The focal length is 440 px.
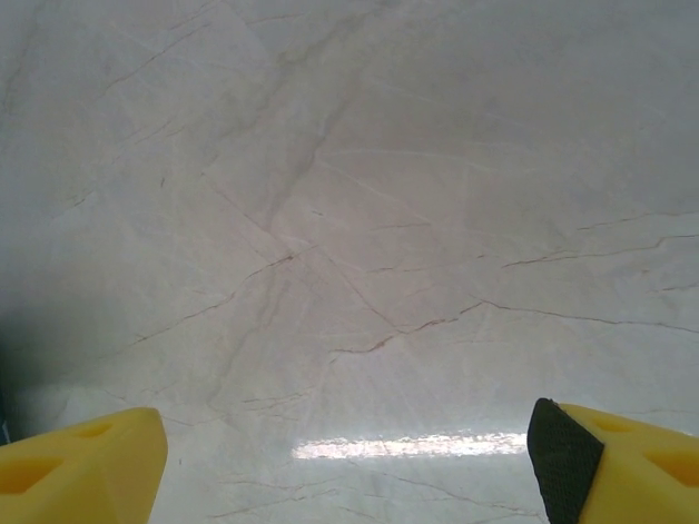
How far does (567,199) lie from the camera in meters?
0.155

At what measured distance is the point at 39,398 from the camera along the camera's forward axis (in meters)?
0.257

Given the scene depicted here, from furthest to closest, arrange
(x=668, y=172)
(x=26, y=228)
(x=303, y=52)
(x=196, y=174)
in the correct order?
(x=26, y=228), (x=196, y=174), (x=303, y=52), (x=668, y=172)

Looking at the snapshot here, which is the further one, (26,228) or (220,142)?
(26,228)

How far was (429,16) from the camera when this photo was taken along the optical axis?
0.163 metres

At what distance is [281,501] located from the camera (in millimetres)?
209

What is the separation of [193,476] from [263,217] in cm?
14.2

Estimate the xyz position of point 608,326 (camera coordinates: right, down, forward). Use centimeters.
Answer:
(9.2, 2.3, 15.5)

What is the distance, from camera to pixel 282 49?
183mm

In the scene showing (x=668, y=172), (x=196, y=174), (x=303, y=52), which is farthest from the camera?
(x=196, y=174)

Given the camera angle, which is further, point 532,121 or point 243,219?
point 243,219

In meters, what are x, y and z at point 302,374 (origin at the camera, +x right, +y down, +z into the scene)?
(-0.021, 0.051, 0.197)

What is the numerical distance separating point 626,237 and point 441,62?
0.090 m

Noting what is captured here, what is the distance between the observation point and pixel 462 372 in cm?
17.4

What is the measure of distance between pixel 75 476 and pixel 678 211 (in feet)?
0.579

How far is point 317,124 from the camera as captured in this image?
18.1cm

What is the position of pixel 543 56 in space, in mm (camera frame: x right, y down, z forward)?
(67, -71, 152)

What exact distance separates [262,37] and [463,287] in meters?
0.134

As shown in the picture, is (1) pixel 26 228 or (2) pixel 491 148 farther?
(1) pixel 26 228

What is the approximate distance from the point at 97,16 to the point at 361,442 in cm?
23.9

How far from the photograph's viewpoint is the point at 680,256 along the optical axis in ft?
0.479

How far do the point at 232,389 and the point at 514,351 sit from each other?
131 mm

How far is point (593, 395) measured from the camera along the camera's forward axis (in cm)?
15.9
